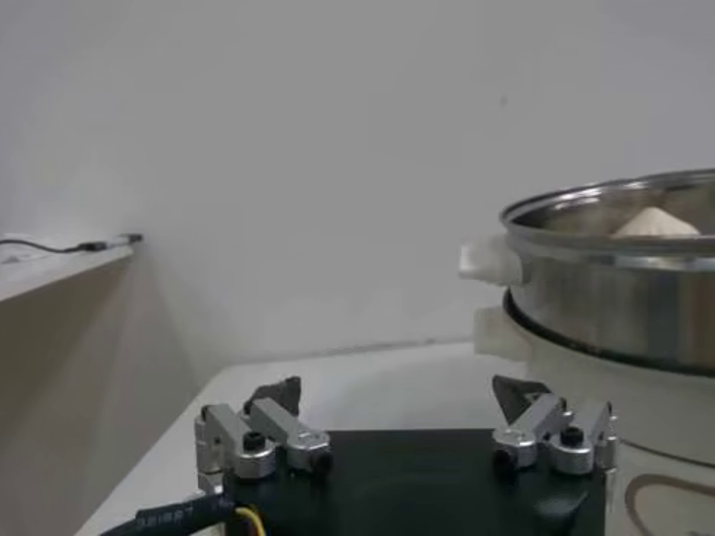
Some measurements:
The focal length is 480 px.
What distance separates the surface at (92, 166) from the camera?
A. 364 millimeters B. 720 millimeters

B

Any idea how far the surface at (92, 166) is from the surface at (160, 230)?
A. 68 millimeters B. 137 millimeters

B

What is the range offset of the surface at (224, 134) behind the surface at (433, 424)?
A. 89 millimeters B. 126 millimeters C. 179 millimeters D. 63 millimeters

C

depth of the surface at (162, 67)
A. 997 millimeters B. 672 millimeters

B

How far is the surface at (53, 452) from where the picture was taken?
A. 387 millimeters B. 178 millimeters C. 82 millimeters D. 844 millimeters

D

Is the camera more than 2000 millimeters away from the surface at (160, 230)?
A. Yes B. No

B

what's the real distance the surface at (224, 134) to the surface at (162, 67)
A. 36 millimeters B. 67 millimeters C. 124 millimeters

C

